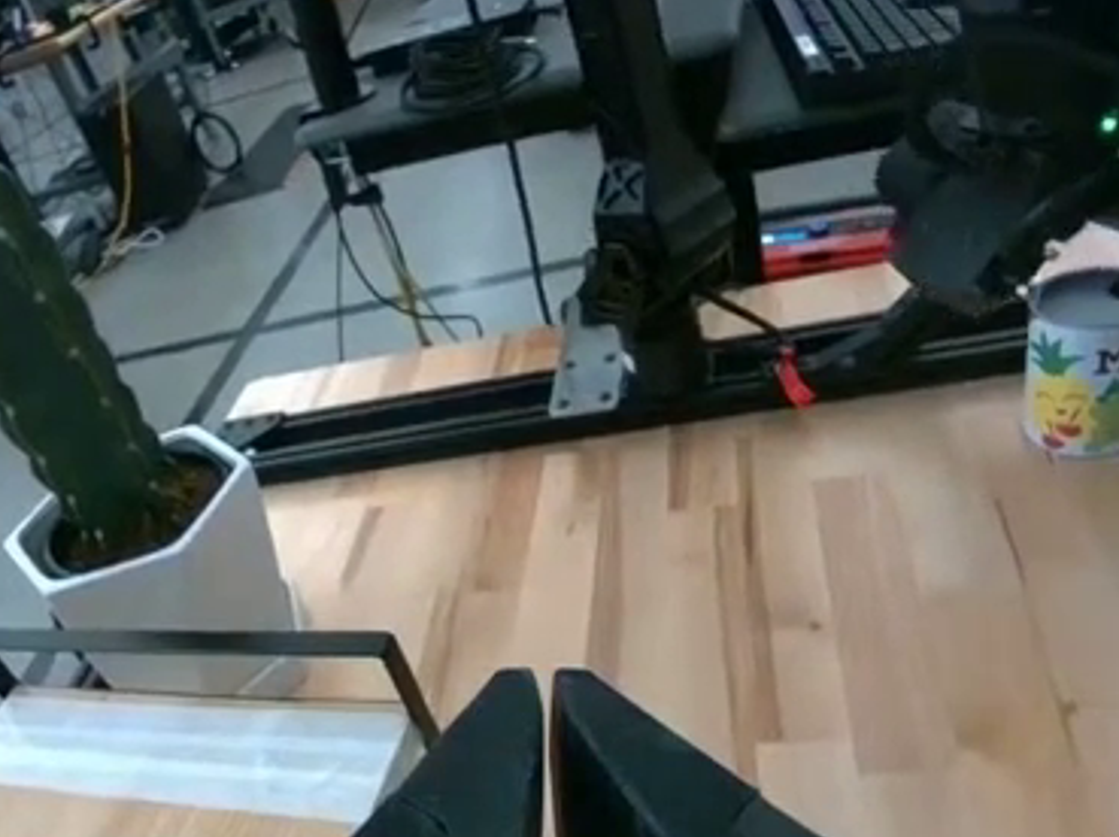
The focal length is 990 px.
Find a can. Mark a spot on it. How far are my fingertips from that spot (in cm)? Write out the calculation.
Where the fingertips would meet: at (545, 711), depth ≈ 11.0 cm
Can: at (1090, 365), depth ≈ 51.6 cm
Forward = object depth - fingertip depth = 51.6 - 11.0 = 40.6 cm
Right of the fingertips ≈ 32.7 cm
Down from the fingertips ≈ -11.2 cm
Distance = √(forward² + right² + down²) = √(40.6² + 32.7² + (-11.2)²) = 53.3 cm
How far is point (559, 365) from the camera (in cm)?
75.3
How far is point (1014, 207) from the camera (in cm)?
42.9
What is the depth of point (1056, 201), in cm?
42.2
